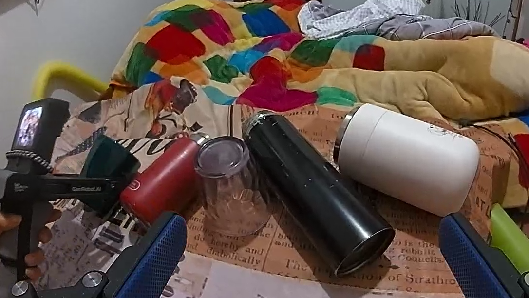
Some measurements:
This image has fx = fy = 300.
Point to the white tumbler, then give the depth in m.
(409, 158), 0.275 meters
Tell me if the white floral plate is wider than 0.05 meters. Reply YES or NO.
I can't see the white floral plate here.
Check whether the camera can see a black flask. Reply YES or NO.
YES
